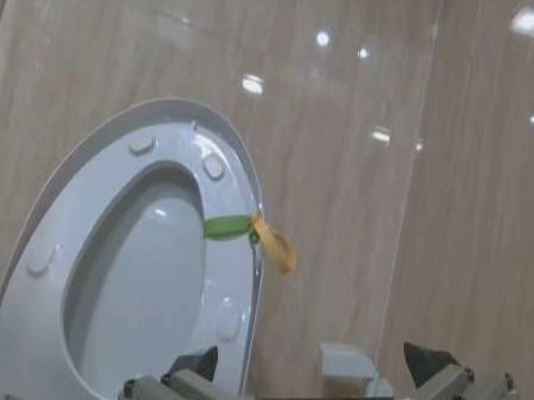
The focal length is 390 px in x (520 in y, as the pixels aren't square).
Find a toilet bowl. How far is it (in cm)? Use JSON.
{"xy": [117, 286], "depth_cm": 65.3}
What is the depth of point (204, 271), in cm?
66.6
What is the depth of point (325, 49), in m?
0.991
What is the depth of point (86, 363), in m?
0.622
